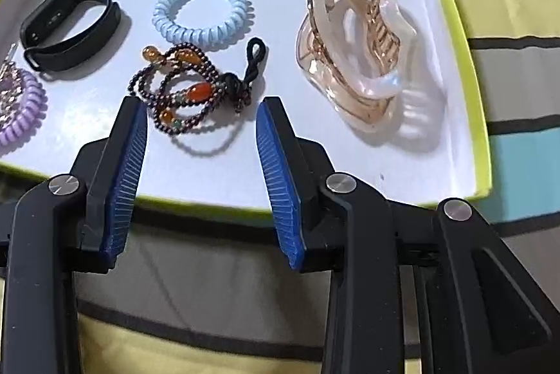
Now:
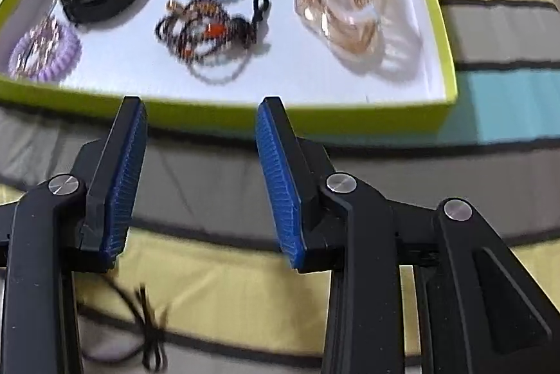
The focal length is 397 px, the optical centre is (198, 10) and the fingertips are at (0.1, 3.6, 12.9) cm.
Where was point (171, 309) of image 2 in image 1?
out of view
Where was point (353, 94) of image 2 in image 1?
[366, 166]
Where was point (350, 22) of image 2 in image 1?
[366, 90]
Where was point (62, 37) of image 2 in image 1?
[24, 88]
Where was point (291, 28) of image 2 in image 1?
[292, 82]
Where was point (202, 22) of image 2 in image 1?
[186, 75]
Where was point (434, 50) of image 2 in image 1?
[464, 117]
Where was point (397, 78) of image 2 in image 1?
[417, 148]
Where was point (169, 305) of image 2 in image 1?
out of view
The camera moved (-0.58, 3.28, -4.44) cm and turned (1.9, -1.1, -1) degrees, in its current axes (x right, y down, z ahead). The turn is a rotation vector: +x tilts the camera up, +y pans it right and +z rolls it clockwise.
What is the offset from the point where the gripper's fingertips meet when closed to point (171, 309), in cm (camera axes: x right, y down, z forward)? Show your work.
Match in image 1: out of view, so can't triangulate
Depth by eye ~ 13.7 cm
Right of the camera ~ -1.2 cm
Down from the camera ~ 13.1 cm
From the fingertips = (right, down, depth) - fingertips = (-1.2, 13.1, 13.7) - (0.1, 3.6, 12.9) = (-1.3, 9.5, 0.8) cm
Between the fingers? no
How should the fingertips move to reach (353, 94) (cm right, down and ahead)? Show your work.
Match in image 1: (366, 166)
Lens distortion: too large to triangulate
Depth by eye ~ 19.5 cm
Right of the camera ~ 8.2 cm
Down from the camera ~ 4.4 cm
From the fingertips = (right, down, depth) - fingertips = (8.2, 4.4, 19.5) - (0.1, 3.6, 12.9) = (8.1, 0.8, 6.6) cm
Between the fingers? no
